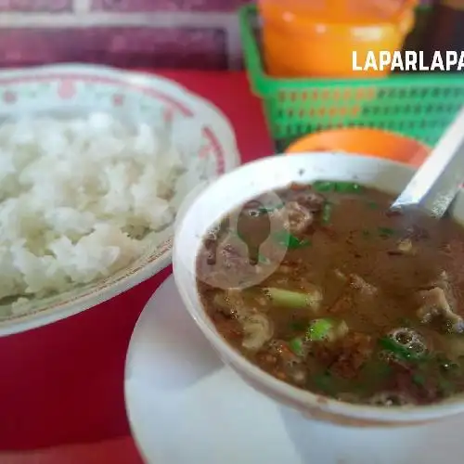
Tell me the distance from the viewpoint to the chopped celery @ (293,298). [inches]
16.6 in
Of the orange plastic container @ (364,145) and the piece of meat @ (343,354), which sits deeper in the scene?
the orange plastic container
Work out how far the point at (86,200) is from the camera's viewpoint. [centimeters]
55.5 cm
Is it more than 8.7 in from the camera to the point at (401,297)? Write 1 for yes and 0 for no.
1
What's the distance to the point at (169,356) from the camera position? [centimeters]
42.3 cm
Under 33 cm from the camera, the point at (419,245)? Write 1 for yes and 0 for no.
0
